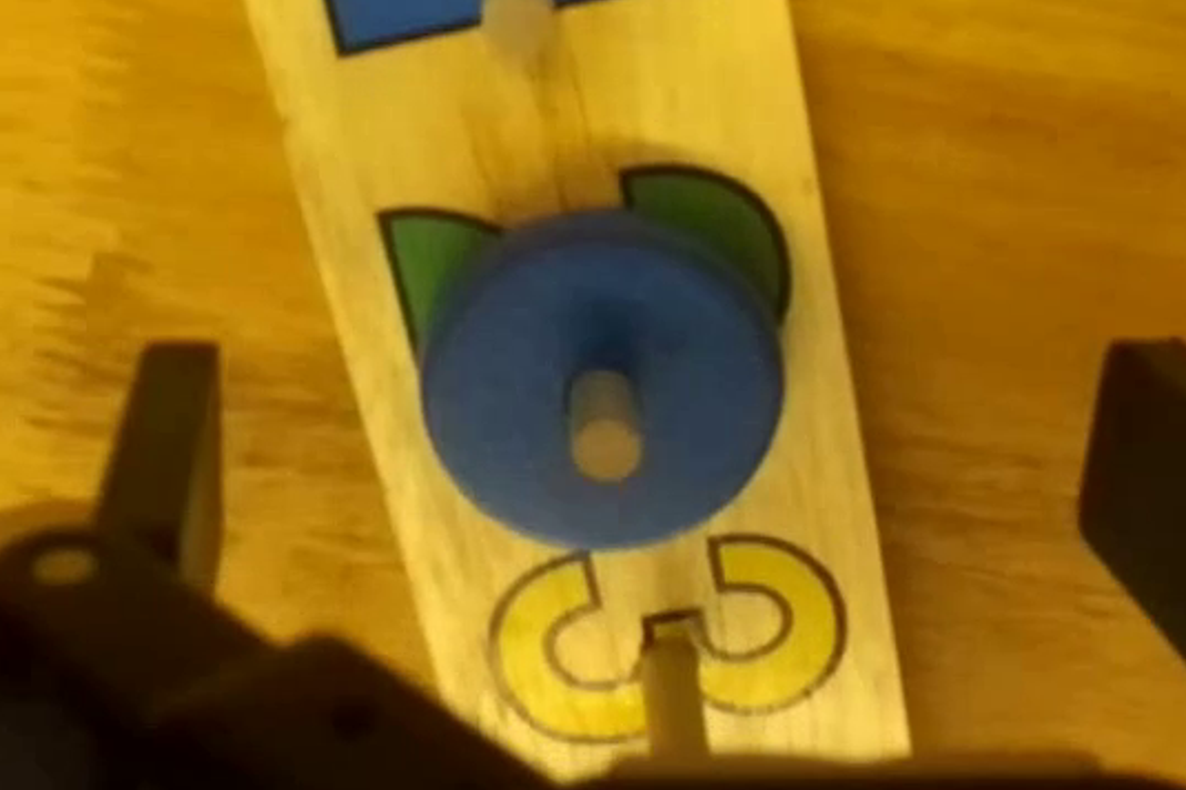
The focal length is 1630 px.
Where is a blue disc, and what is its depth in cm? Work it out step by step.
Location: (593, 296)
Opposite edges: (438, 302), (760, 463)
Apparent size = √((760 − 438)² + (463 − 302)²) = 360 px
Physical size ≈ 3.9 cm
Depth = focal length × physical size / apparent size = 1630 × 3.9 / 360 = 17.7 cm
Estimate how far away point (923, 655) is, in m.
0.20
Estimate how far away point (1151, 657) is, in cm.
19.9
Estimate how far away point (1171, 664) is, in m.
0.20
